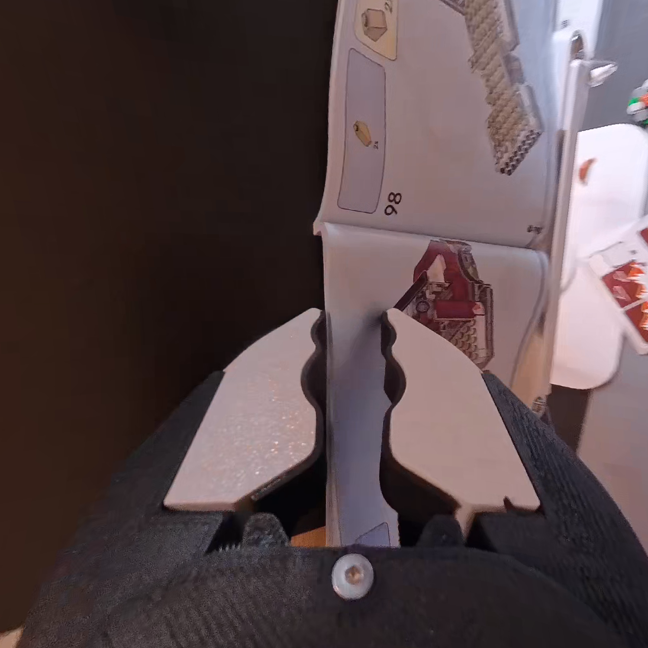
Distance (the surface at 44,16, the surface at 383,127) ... 101 millimetres
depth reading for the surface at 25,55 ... 101 millimetres
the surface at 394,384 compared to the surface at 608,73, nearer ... The surface at 394,384
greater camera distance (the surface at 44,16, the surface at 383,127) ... The surface at 383,127
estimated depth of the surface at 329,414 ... 134 millimetres
